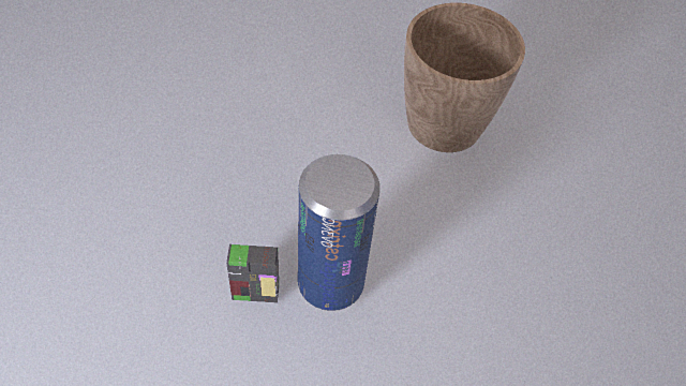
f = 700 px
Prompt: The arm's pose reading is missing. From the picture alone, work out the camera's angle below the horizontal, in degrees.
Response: 54

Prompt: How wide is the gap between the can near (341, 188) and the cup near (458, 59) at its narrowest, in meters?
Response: 0.129

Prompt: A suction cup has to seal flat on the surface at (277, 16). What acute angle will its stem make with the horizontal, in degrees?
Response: 90

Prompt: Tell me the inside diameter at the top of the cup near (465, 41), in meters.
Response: 0.092

